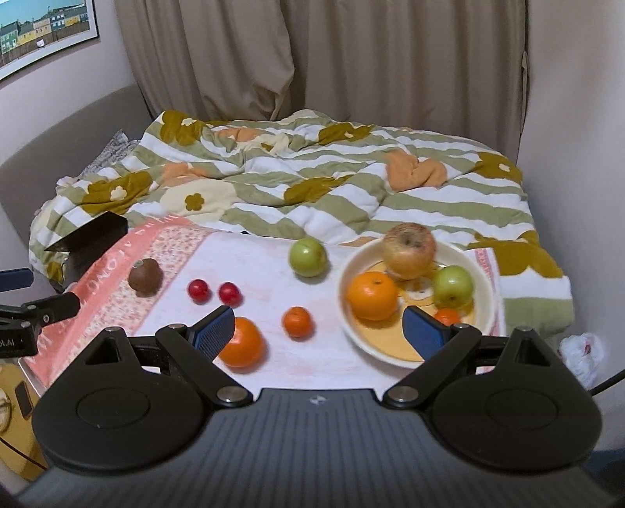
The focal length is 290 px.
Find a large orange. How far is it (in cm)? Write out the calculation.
Pixel: (372, 295)
Endpoints: (346, 296), (398, 296)
Span in pixels = 398 - 346 = 52 px
True span ≈ 5.9 cm
Depth = focal length × true span / span in pixels = 290 × 5.9 / 52 = 32.9 cm
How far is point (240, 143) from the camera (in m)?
1.150
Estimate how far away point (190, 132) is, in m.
1.110
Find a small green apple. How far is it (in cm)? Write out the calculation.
Pixel: (307, 254)
Endpoints: (301, 238), (313, 277)
Span in pixels = √((313 - 301)² + (277 - 238)²) = 41 px
True span ≈ 5.3 cm
Depth = focal length × true span / span in pixels = 290 × 5.3 / 41 = 37.5 cm
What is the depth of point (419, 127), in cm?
132.2
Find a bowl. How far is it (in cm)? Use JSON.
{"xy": [365, 256], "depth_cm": 39.0}
